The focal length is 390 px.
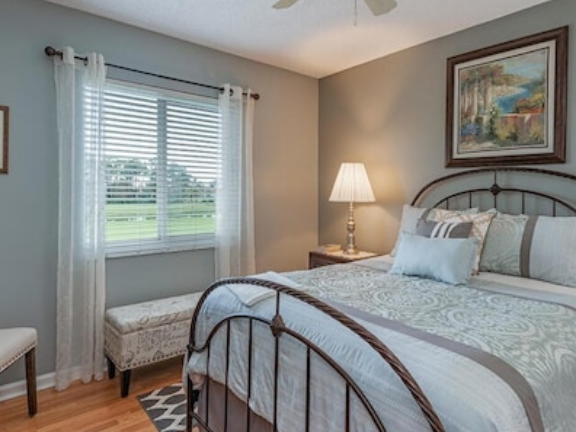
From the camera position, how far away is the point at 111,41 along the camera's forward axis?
9.58ft

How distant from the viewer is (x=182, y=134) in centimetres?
335

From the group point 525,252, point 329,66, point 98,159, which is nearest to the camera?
point 525,252

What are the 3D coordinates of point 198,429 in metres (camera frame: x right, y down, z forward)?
(-0.51, 1.20, 2.31)

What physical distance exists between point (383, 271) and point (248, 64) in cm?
236

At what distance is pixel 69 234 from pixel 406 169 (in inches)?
109

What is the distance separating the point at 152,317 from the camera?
9.03ft

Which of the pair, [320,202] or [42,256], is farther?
[320,202]

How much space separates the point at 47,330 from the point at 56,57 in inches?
74.7

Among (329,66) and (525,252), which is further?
(329,66)

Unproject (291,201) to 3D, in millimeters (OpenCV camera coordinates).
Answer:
(36, -168, 4193)

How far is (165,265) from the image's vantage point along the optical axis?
3307 mm

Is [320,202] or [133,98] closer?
[133,98]

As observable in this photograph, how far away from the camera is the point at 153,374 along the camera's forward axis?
301 cm

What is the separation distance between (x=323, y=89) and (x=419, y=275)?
2.65 meters

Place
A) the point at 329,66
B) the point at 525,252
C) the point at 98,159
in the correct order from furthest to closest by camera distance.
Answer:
1. the point at 329,66
2. the point at 98,159
3. the point at 525,252

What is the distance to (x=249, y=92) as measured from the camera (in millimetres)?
3643

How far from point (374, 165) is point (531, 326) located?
2477mm

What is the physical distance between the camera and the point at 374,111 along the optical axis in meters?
3.81

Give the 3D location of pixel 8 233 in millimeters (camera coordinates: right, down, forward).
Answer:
(-1841, 106, 2597)

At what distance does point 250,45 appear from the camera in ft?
11.1

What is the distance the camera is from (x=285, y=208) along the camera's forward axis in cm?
415

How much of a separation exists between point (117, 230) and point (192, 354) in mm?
1376
